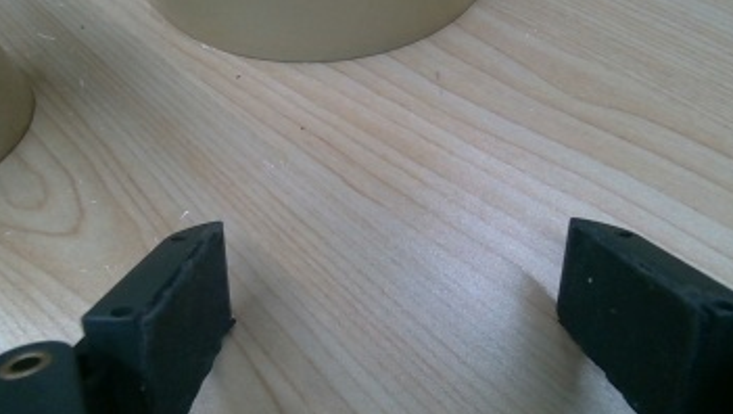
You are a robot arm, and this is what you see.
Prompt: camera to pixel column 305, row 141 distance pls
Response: 0.13 m

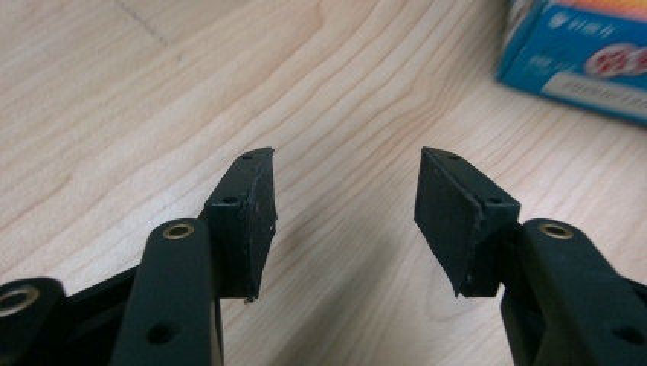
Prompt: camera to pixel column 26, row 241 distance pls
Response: 0.12 m

